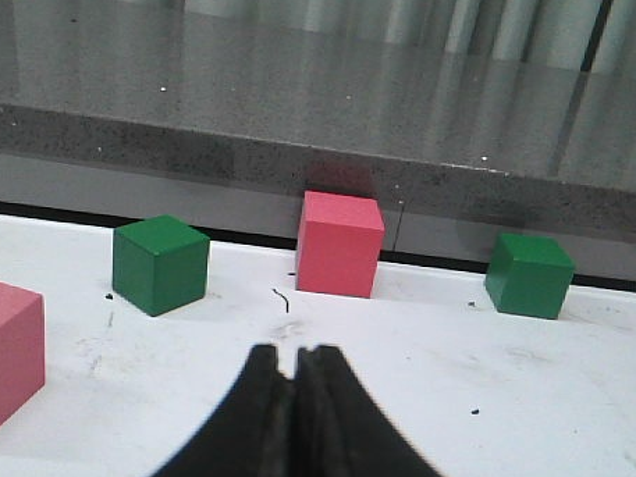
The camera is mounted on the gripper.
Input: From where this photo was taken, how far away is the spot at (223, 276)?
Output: Around 52.5 centimeters.
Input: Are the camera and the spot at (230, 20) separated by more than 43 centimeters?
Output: Yes
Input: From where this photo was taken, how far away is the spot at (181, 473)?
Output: Looks like 7.6 centimeters.
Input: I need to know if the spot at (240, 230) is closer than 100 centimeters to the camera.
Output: Yes
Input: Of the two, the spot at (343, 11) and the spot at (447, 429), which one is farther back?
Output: The spot at (343, 11).
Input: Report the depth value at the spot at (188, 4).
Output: That's 110.9 centimeters.
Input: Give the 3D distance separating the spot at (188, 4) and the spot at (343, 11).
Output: 25.3 centimeters or so.
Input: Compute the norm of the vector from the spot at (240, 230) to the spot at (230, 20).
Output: Straight line: 60.7 centimeters.
